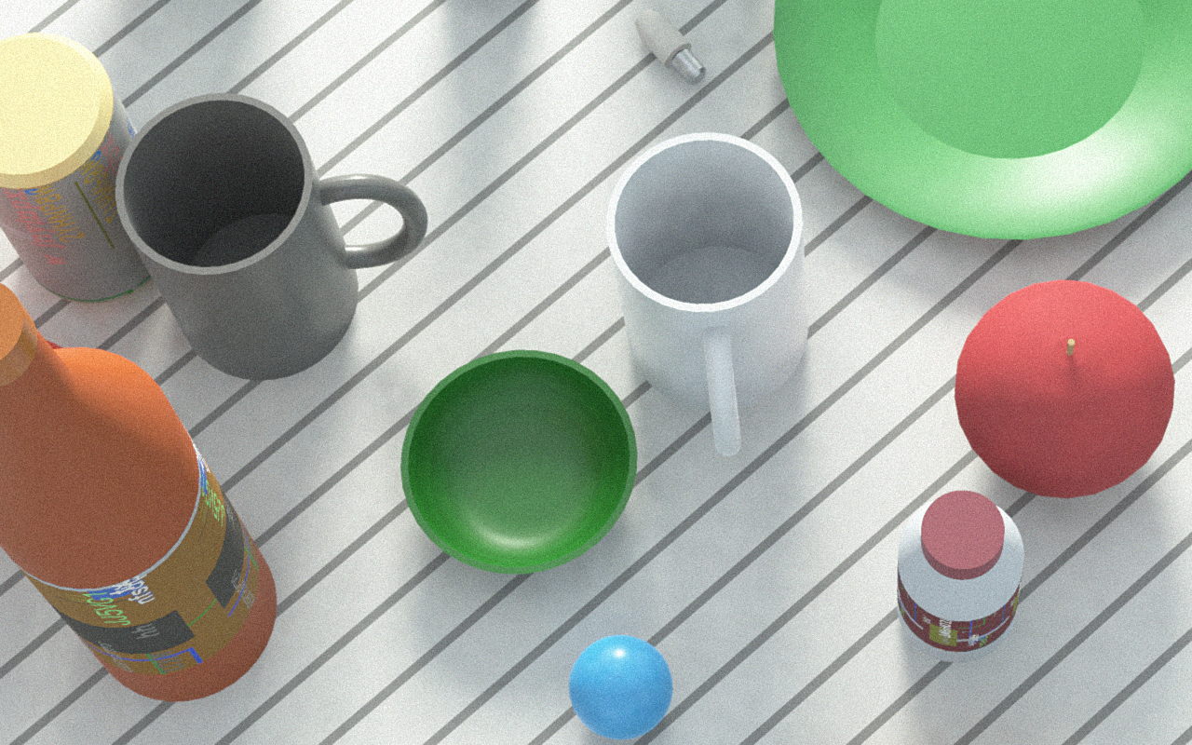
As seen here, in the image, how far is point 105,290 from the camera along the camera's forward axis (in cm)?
125.2

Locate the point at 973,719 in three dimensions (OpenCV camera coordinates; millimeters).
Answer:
(145, 133, 1173)

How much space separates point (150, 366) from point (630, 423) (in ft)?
0.674

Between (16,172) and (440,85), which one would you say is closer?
(16,172)

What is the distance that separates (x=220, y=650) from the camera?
1.167 metres

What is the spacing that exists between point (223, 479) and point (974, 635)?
310mm

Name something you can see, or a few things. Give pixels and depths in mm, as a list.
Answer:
- ball (620, 687): 1148 mm
- bottle (959, 576): 1106 mm

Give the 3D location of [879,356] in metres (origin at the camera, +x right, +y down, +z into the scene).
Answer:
(0.114, -0.007, 1.230)

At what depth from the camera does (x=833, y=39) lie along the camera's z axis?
1271mm

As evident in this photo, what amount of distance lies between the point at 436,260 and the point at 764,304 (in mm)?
177

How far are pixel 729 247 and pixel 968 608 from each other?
8.09 inches

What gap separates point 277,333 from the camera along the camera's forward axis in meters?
1.209

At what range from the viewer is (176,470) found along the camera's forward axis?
1.041 meters

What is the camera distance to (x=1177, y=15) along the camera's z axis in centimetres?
126.3

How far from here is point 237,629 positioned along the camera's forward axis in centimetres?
116.6

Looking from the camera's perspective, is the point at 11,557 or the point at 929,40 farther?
the point at 929,40

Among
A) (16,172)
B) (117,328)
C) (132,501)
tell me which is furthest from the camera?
(117,328)

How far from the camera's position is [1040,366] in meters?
1.141
